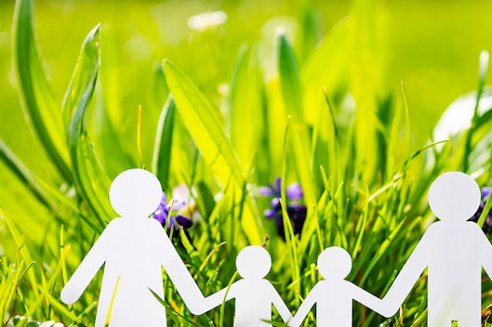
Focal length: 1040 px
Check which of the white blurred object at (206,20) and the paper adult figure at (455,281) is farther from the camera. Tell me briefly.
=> It would be the white blurred object.
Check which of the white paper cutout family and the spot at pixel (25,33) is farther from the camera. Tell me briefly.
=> It would be the spot at pixel (25,33).
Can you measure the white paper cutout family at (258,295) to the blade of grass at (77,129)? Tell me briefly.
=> About 109 mm, straight-line.
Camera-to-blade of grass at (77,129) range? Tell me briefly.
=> Roughly 429 mm from the viewpoint.
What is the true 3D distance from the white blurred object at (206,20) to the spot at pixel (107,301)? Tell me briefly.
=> That's roughly 242 mm.
